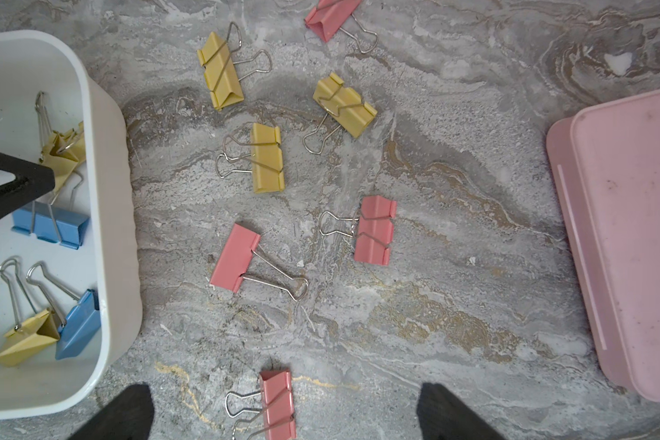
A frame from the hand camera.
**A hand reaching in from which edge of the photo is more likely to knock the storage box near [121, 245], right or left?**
Left.

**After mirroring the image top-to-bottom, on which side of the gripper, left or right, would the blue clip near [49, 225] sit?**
Left.

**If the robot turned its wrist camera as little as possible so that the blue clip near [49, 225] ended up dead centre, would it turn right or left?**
Left.

